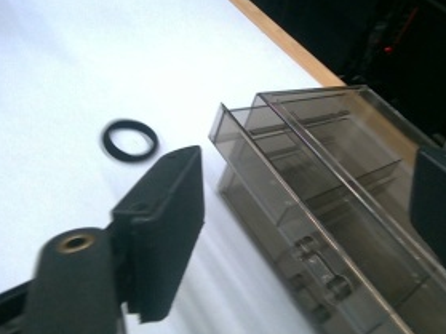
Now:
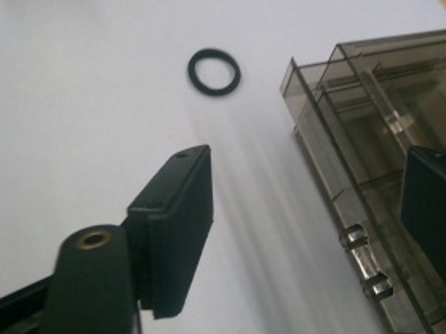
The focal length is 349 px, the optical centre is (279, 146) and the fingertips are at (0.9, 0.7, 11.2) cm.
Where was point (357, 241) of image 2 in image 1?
[310, 251]
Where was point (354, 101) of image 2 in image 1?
[279, 151]
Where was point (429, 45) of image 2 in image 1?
[328, 97]
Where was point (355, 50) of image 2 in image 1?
[273, 98]
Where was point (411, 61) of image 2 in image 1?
[316, 114]
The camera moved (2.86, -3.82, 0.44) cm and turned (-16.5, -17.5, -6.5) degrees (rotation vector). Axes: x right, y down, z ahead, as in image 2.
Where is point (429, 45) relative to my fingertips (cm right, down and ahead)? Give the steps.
Match in image 1: (328, 97)
Lens distortion: small
With the camera's turn undone = (328, 97) rotated by (16.5, 17.5, 6.5) degrees = (470, -11)
Parallax in y = -11 − 45 = -56 px
Pixels from centre = -11 − 146 = -157 px
Depth = (focal length × move down − pixels from centre × move ahead) / parallax = (349 × (-3.82) − (-157) × 0.44) / (-56) = (-1333.18 − (-69.08)) / (-56) = -1264.1 / (-56) = 22.6 cm
Right of the camera ≈ 9.8 cm
Down from the camera ≈ -6.6 cm
Offset = (right, down, depth) − fingertips = (9.8, -6.6, 22.6) − (0.9, 0.7, 11.2) = (8.9, -7.3, 11.4) cm
Between the fingers? no
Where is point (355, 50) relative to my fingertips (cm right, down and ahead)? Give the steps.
Match in image 1: (273, 98)
Lens distortion: small
With the camera's turn undone = (273, 98) rotated by (16.5, 17.5, 6.5) degrees = (400, -11)
Parallax in y = -11 − 50 = -61 px
Pixels from centre = -11 − 146 = -157 px
Depth = (focal length × move down − pixels from centre × move ahead) / parallax = (349 × (-3.82) − (-157) × 0.44) / (-61) = (-1333.18 − (-69.08)) / (-61) = -1264.1 / (-61) = 20.7 cm
Right of the camera = (x − centre x) × depth / focal length = (355 − 279) × 20.7 / 349 = 4.5 cm
Down from the camera = (y − centre y) × depth / focal length = (50 − 146) × 20.7 / 349 = -5.7 cm
Offset = (right, down, depth) − fingertips = (4.5, -5.7, 20.7) − (0.9, 0.7, 11.2) = (3.6, -6.4, 9.5) cm
Between the fingers? no
